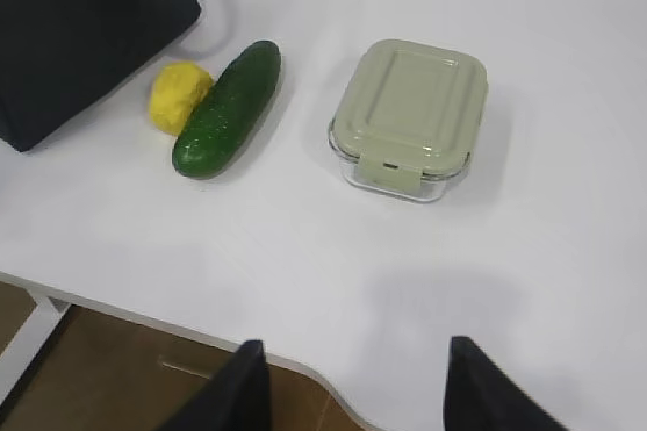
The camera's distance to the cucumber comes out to 444 mm.
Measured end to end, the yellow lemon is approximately 62 mm.
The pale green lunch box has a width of 107 mm.
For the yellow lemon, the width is 37 mm.
